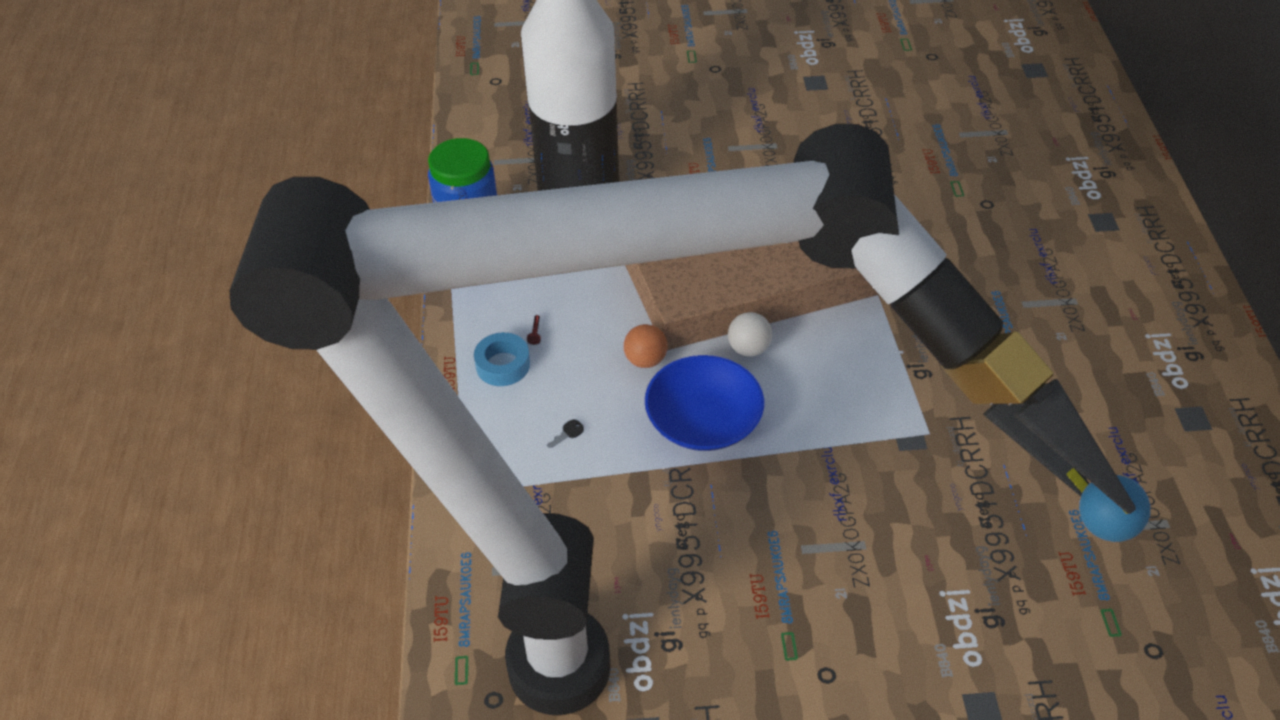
How far from the camera would you say the key at x=567, y=432 is (metres)? Roughly is fine. Answer in JSON. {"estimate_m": 1.2}
Find the depth of the ball at x=1112, y=515. Answer in metres. Roughly is fine. Answer in JSON. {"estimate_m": 0.8}
Estimate depth: the point at x=604, y=634. Answer in metres. Roughly is fine. Answer in JSON. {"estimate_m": 1.0}
Does the camera see the point at x=449, y=120 at a greater distance than the point at x=763, y=272? Answer in JSON. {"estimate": true}
Is the point at x=507, y=332 less than 0.88 meters out from the lens? Answer in JSON. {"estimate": false}
Please compare the point at x=945, y=242 and the point at x=940, y=519 and say which is nearer to the camera. Answer in JSON. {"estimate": "point at x=940, y=519"}
i need the depth for the point at x=134, y=372
Answer in metres. Roughly is fine. Answer in JSON. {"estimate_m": 2.4}
